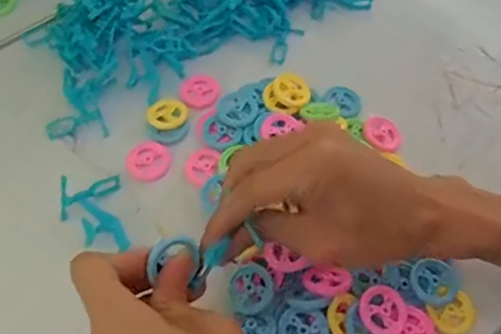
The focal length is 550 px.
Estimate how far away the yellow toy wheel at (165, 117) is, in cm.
40.5
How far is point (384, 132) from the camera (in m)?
0.406
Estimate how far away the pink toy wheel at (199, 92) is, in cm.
42.5
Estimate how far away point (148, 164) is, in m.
0.388
